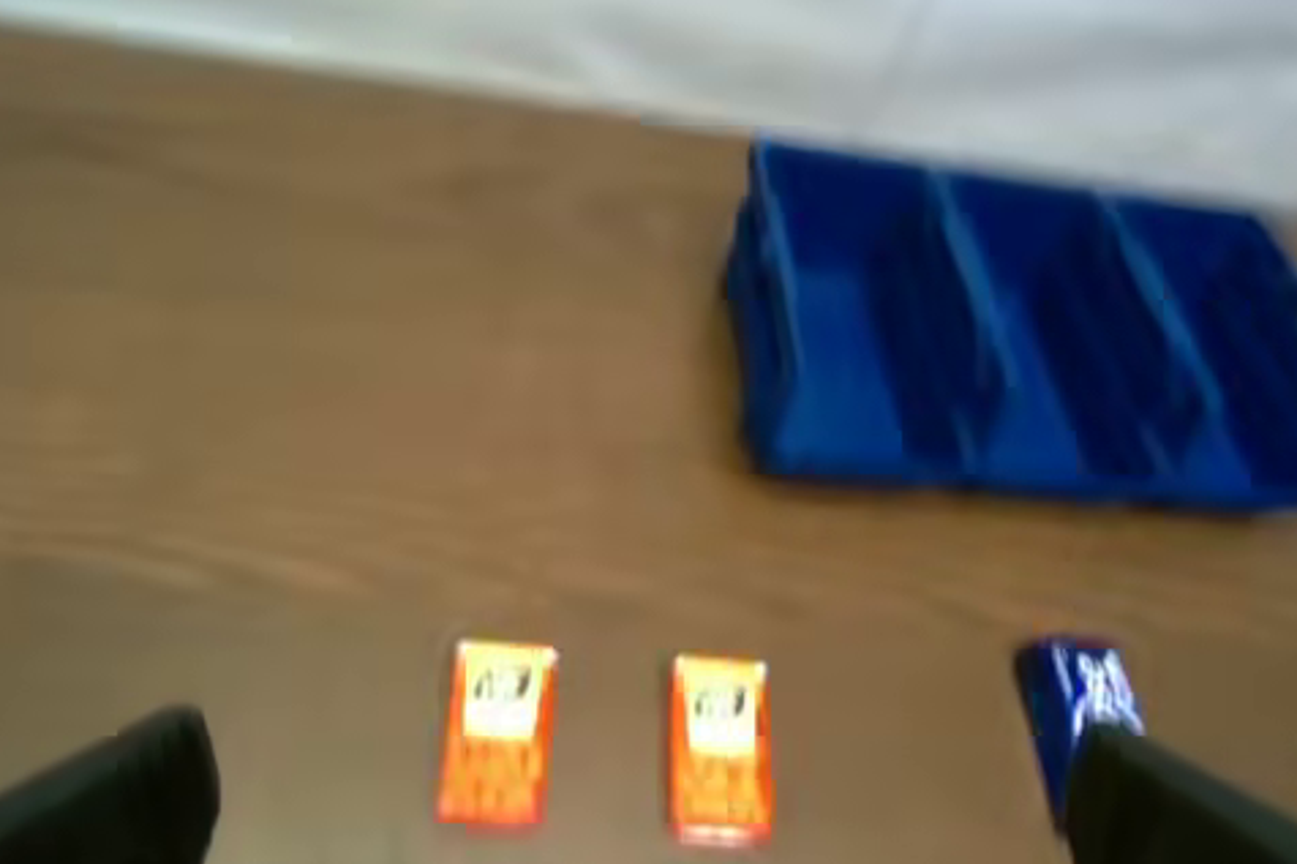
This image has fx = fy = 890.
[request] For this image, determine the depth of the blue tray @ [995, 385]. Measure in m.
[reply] 0.380 m
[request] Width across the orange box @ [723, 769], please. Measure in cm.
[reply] 3.9 cm
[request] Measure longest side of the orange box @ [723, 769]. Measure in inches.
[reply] 2.6 in
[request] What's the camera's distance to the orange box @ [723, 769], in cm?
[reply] 33.1 cm
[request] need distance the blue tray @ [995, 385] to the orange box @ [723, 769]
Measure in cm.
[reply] 19.8 cm
